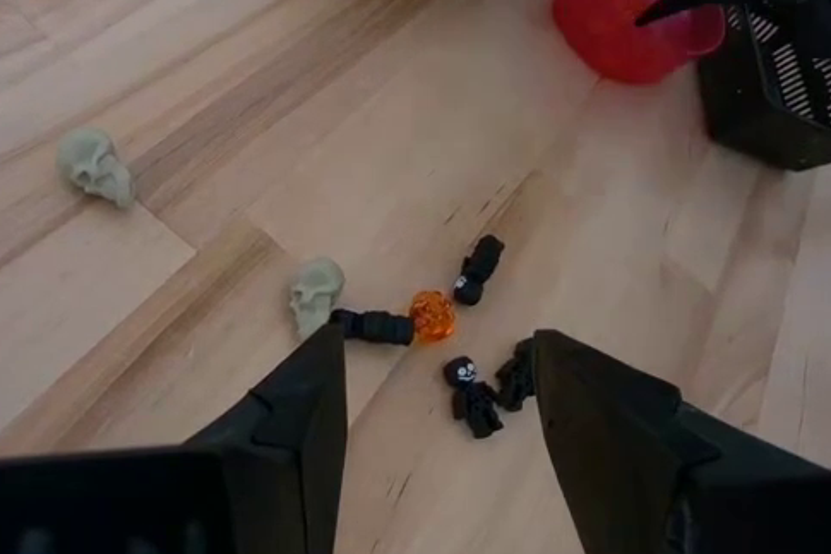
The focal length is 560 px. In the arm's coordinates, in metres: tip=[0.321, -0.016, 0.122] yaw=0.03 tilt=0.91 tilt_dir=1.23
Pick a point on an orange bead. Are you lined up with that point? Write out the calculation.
Orange bead: at (430, 309)
Where the gripper would land if lowered vertically: (306, 451)
Error right in the picture ≈ 0.046 m
Error up in the picture ≈ 0.060 m
Picture right, in the arm's axes = (cos(yaw), sin(yaw)) = (cos(0.03), sin(0.03)) = (1.000, 0.030)
Picture up, in the arm's axes = (-sin(yaw), cos(yaw)) = (-0.030, 1.000)
Move = error right × picture right + error up × picture up = 0.046 × (1.000, 0.030) + 0.060 × (-0.030, 1.000) = (0.044, 0.061) m
Goal = tip + move = (0.321, -0.016) + (0.044, 0.061) = (0.365, 0.045) m
Distance to move = √(0.044² + 0.061²) = 0.075 m
Lined up (within 0.02 m)? 0.075 ≥ 0.02, so no
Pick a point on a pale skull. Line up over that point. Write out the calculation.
Pale skull: at (88, 162)
Where the gripper would land if lowered vertically: (306, 451)
Error right in the picture ≈ -0.096 m
Error up in the picture ≈ 0.095 m
Picture right, in the arm's axes = (cos(yaw), sin(yaw)) = (cos(0.03), sin(0.03)) = (1.000, 0.030)
Picture up, in the arm's axes = (-sin(yaw), cos(yaw)) = (-0.030, 1.000)
Move = error right × picture right + error up × picture up = -0.096 × (1.000, 0.030) + 0.095 × (-0.030, 1.000) = (-0.099, 0.092) m
Goal = tip + move = (0.321, -0.016) + (-0.099, 0.092) = (0.222, 0.076) m
Distance to move = √((-0.099)² + 0.092²) = 0.135 m
Lined up to begin with (within 0.02 m)? 0.135 ≥ 0.02, so no
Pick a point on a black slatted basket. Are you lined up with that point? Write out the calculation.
Black slatted basket: at (773, 114)
Where the gripper would land if lowered vertically: (306, 451)
Error right in the picture ≈ 0.270 m
Error up in the picture ≈ 0.214 m
Picture right, in the arm's axes = (cos(yaw), sin(yaw)) = (cos(0.03), sin(0.03)) = (1.000, 0.030)
Picture up, in the arm's axes = (-sin(yaw), cos(yaw)) = (-0.030, 1.000)
Move = error right × picture right + error up × picture up = 0.270 × (1.000, 0.030) + 0.214 × (-0.030, 1.000) = (0.264, 0.222) m
Goal = tip + move = (0.321, -0.016) + (0.264, 0.222) = (0.585, 0.206) m
Distance to move = √(0.264² + 0.222²) = 0.345 m
Lined up (within 0.02 m)? 0.345 ≥ 0.02, so no
